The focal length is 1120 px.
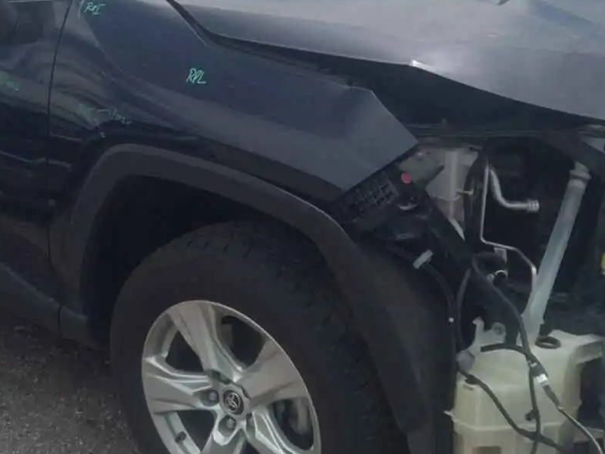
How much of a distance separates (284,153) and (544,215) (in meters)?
0.63

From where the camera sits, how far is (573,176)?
8.30 feet

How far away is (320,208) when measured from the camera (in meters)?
2.39

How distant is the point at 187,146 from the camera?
8.33ft

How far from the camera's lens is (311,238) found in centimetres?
241

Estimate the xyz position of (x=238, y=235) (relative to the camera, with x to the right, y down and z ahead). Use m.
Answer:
(-0.15, 0.02, 2.62)

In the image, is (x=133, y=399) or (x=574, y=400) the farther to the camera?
(x=133, y=399)

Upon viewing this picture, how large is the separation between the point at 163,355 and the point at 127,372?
0.13 m

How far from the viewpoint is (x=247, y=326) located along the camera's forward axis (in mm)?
2715

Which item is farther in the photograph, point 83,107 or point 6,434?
point 6,434

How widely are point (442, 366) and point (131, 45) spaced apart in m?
1.04

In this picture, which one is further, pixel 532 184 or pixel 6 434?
pixel 6 434

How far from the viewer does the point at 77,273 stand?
291cm

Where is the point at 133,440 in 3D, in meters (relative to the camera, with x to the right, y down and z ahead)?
(-0.48, 0.61, 3.23)

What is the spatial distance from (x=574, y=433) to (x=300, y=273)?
25.3 inches

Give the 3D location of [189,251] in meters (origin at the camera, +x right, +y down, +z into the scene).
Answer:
(-0.27, 0.06, 2.66)

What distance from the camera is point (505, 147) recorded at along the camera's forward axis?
2.63 meters

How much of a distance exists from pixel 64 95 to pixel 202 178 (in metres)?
0.50

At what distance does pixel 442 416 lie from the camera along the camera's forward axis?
243 cm

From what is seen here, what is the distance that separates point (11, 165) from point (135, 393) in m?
0.68

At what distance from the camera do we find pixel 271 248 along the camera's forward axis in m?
2.57
